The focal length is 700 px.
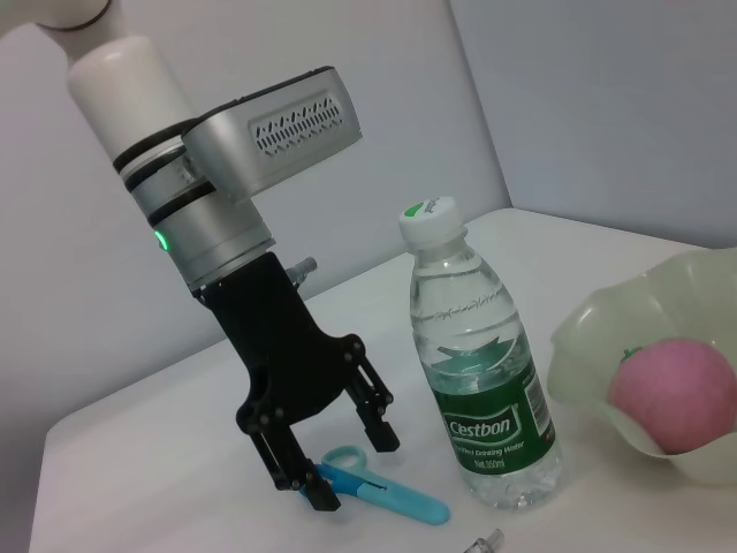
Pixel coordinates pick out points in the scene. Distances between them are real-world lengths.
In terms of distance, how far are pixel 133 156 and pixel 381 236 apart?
0.529 meters

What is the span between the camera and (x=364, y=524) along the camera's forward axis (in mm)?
428

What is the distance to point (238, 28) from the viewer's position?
2.476ft

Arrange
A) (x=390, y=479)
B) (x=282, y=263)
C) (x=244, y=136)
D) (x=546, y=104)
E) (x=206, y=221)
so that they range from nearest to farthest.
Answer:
1. (x=244, y=136)
2. (x=206, y=221)
3. (x=390, y=479)
4. (x=546, y=104)
5. (x=282, y=263)

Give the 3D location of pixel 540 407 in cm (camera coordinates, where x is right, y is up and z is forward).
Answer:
(9.0, -7.0, 38.2)

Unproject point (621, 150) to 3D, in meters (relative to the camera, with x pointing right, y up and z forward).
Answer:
(0.231, 0.121, 0.663)

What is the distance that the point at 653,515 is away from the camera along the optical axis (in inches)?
14.09

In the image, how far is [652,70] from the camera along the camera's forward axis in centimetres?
58.5

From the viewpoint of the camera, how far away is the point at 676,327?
466mm

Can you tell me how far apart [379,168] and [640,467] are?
533mm

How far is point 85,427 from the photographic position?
715 millimetres

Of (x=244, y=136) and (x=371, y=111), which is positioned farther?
(x=371, y=111)

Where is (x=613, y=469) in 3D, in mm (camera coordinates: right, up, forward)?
(134, -108, 398)

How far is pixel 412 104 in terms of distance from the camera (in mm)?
838

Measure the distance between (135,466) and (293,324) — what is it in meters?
0.296

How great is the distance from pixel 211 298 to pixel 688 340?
0.856 ft

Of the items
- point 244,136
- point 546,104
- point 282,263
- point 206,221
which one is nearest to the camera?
point 244,136

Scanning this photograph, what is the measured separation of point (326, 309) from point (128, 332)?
0.221 metres

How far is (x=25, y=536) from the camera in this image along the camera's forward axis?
2.539ft

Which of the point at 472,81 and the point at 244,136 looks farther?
the point at 472,81

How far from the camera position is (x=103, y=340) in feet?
2.529

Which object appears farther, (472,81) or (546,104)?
(472,81)

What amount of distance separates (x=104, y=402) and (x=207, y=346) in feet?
0.417
